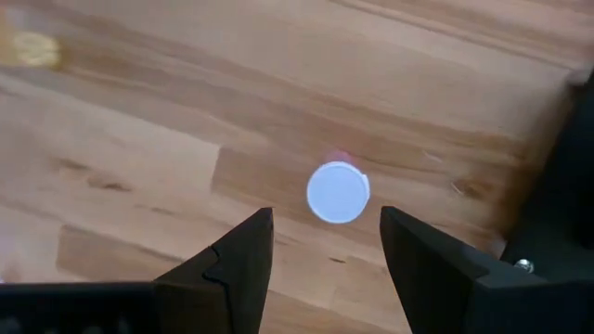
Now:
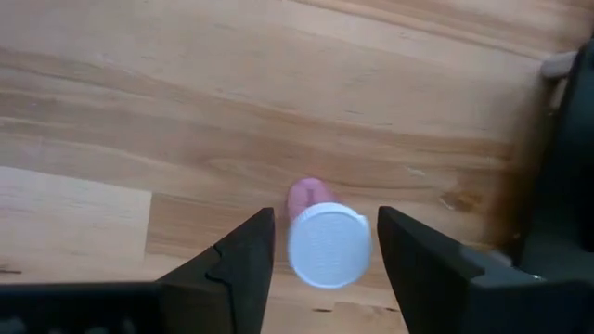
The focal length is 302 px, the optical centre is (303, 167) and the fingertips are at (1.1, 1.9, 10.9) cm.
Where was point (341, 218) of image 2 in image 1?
[346, 171]
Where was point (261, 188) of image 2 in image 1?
[301, 154]
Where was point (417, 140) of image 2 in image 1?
[437, 130]
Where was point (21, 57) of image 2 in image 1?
[140, 36]
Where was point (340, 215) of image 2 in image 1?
[345, 169]
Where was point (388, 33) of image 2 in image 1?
[424, 37]
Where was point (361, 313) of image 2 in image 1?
[370, 270]
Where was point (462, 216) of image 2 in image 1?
[471, 202]
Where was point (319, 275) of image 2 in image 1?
[330, 212]
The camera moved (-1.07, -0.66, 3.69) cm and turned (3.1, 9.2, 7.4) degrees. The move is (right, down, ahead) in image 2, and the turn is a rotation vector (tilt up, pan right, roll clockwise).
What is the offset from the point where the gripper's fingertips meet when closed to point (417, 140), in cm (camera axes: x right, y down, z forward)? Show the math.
Match in image 1: (437, 130)
Lens distortion: small
With the camera's turn undone = (437, 130) rotated by (-3.1, -9.2, -7.4) degrees = (377, 135)
Disparity in x = 377 - 417 = -40 px
Pixels from centre = 377 - 303 = 74 px
Depth = (focal length × move right - pixels from centre × move ahead) / disparity = (302 × (-1.07) - 74 × 3.69) / (-40) = (-323.14 - 273.06) / (-40) = -596.2 / (-40) = 14.9 cm
Right of the camera = (x - centre x) × depth / focal length = (417 - 303) × 14.9 / 302 = 5.6 cm
Down from the camera = (y - centre y) × depth / focal length = (140 - 167) × 14.9 / 302 = -1.3 cm
From the fingertips = (right, down, depth) - fingertips = (5.6, -1.3, 14.9) - (1.1, 1.9, 10.9) = (4.5, -3.2, 4.0) cm
Between the fingers? no
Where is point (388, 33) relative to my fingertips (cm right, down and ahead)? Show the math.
Match in image 1: (424, 37)
Lens distortion: small
With the camera's turn undone = (424, 37) rotated by (-3.1, -9.2, -7.4) degrees = (354, 51)
Disparity in x = 354 - 388 = -34 px
Pixels from centre = 354 - 303 = 51 px
Depth = (focal length × move right - pixels from centre × move ahead) / disparity = (302 × (-1.07) - 51 × 3.69) / (-34) = (-323.14 - 188.19) / (-34) = -511.33 / (-34) = 15.0 cm
Right of the camera = (x - centre x) × depth / focal length = (388 - 303) × 15.0 / 302 = 4.2 cm
Down from the camera = (y - centre y) × depth / focal length = (33 - 167) × 15.0 / 302 = -6.7 cm
From the fingertips = (right, down, depth) - fingertips = (4.2, -6.7, 15.0) - (1.1, 1.9, 10.9) = (3.1, -8.6, 4.1) cm
Between the fingers? no
